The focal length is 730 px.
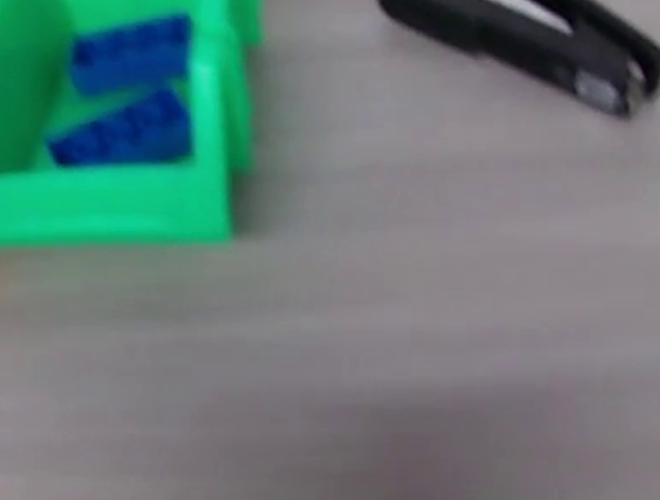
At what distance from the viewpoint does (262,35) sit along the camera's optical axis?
1.227 ft

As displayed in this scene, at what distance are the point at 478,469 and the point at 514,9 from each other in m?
0.219

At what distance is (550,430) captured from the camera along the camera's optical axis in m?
0.239

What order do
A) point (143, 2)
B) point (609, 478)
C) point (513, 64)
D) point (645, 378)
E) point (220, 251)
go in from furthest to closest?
point (143, 2)
point (513, 64)
point (220, 251)
point (645, 378)
point (609, 478)

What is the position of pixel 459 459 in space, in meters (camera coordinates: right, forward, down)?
(0.046, 0.236, 0.070)

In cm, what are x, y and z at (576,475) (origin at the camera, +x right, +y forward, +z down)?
(8.8, 22.9, 7.4)

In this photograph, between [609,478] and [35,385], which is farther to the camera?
[35,385]

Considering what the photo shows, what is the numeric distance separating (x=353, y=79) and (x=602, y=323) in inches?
6.57

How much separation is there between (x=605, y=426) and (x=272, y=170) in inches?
6.92

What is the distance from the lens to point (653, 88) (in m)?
0.316

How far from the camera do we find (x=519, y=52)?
0.331m

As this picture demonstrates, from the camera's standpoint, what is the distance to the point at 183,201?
0.857ft

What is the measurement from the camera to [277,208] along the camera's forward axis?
0.999 feet

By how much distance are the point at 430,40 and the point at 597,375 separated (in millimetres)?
193

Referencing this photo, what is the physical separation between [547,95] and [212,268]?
0.183 metres

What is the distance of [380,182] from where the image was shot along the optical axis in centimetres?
30.8

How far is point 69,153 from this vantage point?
30.4 centimetres

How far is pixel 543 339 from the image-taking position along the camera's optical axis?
26.0 centimetres

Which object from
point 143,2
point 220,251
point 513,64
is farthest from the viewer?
point 143,2

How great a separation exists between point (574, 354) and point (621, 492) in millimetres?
54

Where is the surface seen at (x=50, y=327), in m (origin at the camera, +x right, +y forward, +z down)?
(-0.114, 0.279, 0.031)

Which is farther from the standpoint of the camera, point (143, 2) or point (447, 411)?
point (143, 2)

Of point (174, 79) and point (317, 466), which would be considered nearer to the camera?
point (317, 466)
